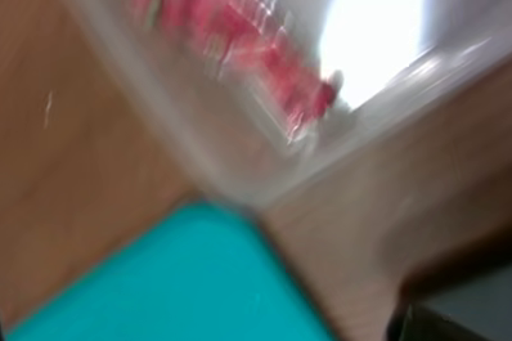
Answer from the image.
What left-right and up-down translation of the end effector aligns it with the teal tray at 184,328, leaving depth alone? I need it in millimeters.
14 left / 199 down

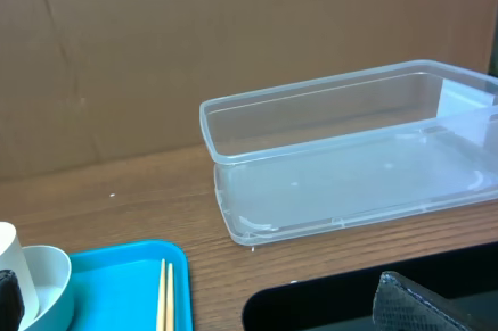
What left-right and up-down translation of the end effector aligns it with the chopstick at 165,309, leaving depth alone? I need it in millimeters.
27 left / 184 down

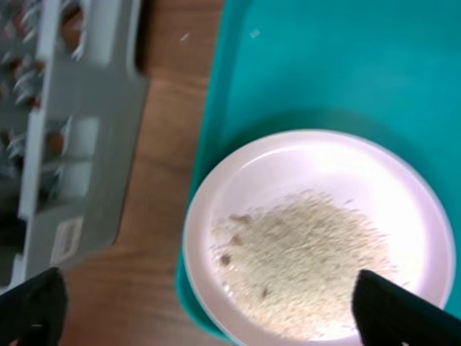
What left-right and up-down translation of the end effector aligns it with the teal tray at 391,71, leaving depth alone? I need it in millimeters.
124 right / 46 up

